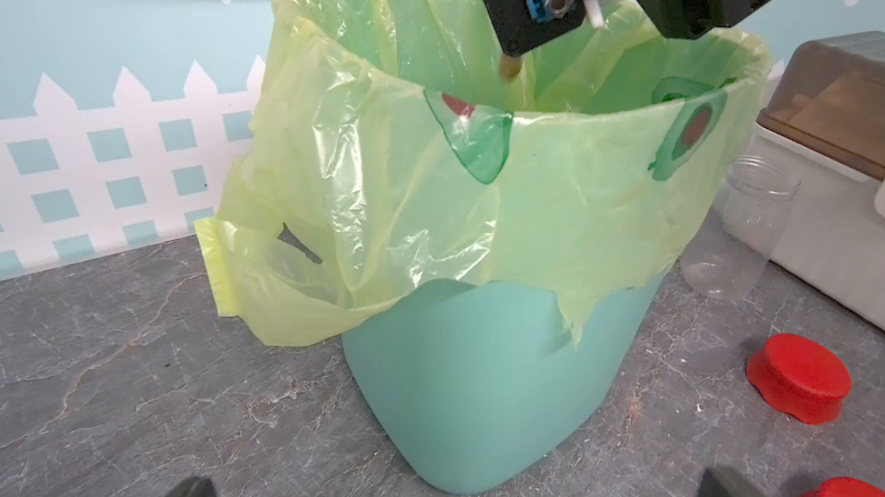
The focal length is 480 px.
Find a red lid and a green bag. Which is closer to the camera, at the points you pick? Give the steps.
Red lid: pixel (803, 379), depth: about 38.2 cm
Green bag: pixel (415, 172), depth: about 16.1 cm
Comparison: 16.1 < 38.2
Answer: green bag
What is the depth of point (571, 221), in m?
0.177
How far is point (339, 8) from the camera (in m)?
0.276
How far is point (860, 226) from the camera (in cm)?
46.1
